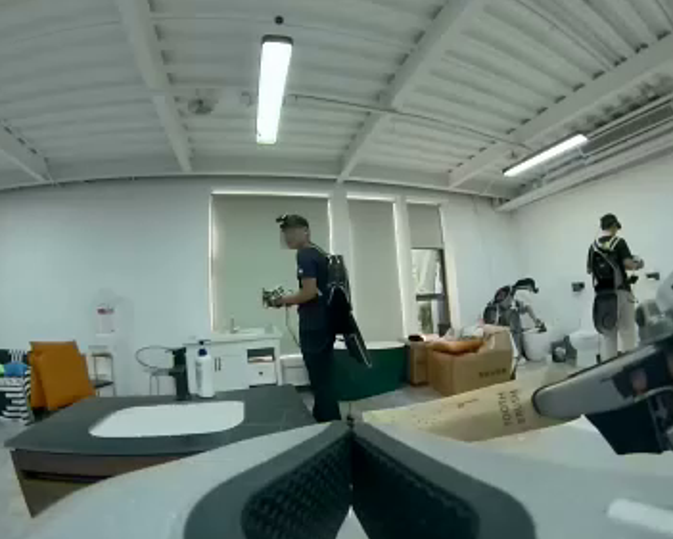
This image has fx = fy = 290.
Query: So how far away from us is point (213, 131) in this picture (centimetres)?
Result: Maybe 281.7 centimetres.
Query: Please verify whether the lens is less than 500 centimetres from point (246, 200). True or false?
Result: True
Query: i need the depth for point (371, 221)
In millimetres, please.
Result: 4124 millimetres.
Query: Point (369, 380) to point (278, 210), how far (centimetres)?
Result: Just about 242.5 centimetres.
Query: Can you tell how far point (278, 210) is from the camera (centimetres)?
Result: It's roughly 378.0 centimetres from the lens.
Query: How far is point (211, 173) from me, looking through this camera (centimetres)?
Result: About 328.8 centimetres.
